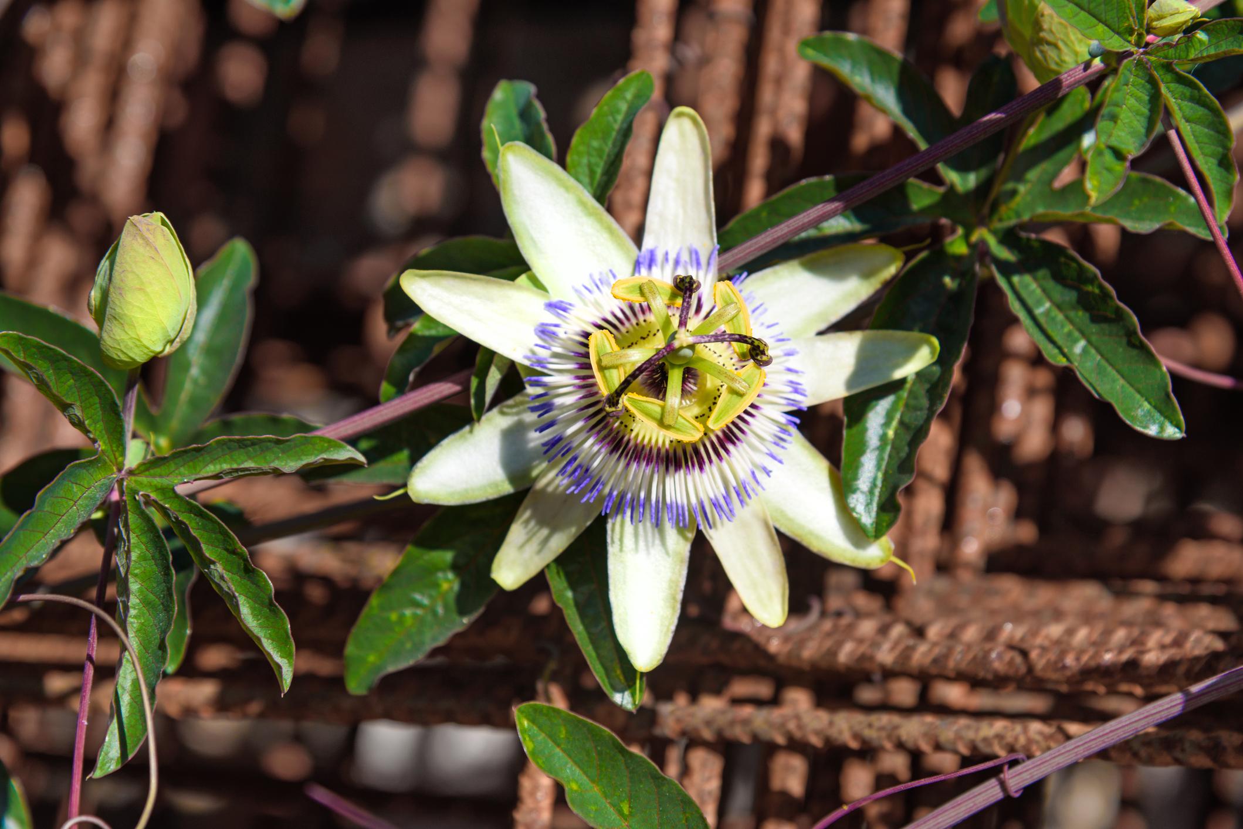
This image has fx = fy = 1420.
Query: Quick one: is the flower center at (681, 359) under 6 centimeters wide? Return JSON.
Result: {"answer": true}
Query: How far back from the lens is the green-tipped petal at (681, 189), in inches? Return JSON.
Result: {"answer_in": 8.5}
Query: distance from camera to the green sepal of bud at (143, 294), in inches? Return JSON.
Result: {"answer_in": 7.8}
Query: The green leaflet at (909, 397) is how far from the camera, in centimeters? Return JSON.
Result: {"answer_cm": 21.8}
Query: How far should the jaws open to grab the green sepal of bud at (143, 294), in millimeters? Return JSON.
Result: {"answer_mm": 15}
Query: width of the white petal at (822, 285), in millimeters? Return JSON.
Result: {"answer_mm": 11}
